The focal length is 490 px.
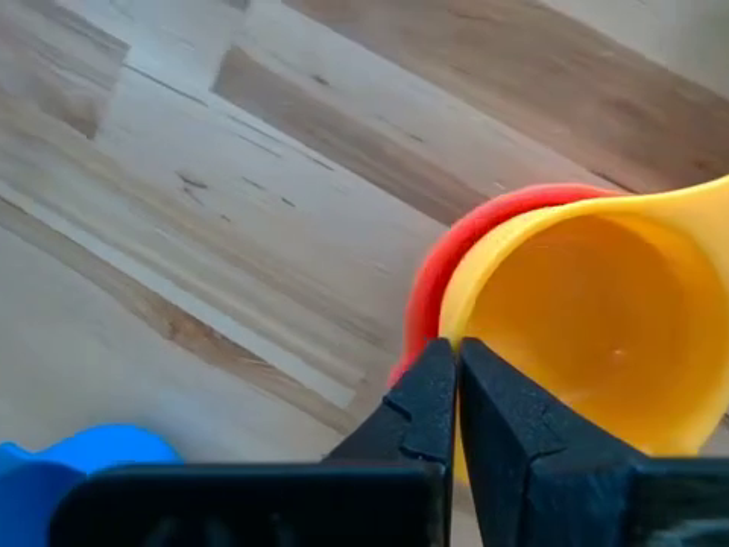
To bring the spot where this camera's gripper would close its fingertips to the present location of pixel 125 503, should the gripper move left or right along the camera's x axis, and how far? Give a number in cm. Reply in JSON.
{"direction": "left", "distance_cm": 3.8}

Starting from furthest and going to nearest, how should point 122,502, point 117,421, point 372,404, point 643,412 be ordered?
point 117,421 → point 372,404 → point 643,412 → point 122,502

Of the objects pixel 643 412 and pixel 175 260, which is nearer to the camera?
pixel 643 412

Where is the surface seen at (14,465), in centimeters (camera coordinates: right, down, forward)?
(-12.8, 7.1, 19.3)

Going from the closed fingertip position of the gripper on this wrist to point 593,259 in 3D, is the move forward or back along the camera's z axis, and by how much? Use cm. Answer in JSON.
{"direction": "forward", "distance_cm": 2.0}

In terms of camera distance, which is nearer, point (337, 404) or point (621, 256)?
point (621, 256)

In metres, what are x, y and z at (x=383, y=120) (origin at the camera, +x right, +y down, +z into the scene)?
(0.008, -0.059, 0.192)

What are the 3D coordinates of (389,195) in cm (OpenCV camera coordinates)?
(1.0, -3.1, 19.4)

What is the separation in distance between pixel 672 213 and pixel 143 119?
0.669 ft

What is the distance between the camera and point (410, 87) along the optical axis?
0.188m

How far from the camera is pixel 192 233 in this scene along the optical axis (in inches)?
8.55

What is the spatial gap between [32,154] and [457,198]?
18.9 cm

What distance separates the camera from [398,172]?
19.2 cm

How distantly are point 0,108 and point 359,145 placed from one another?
165 mm

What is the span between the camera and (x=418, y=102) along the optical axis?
0.188 m

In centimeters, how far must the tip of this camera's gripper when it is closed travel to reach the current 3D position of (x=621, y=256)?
5.4

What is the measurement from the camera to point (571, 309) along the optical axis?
5.24 inches

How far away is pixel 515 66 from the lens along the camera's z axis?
177mm

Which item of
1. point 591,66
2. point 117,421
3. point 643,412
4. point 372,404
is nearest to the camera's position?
point 643,412

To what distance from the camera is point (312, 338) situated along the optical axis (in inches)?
8.23

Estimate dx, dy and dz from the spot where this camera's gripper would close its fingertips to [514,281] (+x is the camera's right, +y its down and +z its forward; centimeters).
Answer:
(2.0, -1.6, 2.6)

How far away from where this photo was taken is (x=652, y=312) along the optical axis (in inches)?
4.84

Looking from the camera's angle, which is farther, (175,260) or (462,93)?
(175,260)

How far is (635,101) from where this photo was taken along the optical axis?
0.552 feet

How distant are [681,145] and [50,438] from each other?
301 millimetres

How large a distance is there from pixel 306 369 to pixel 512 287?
108 millimetres

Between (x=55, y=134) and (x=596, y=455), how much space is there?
250mm
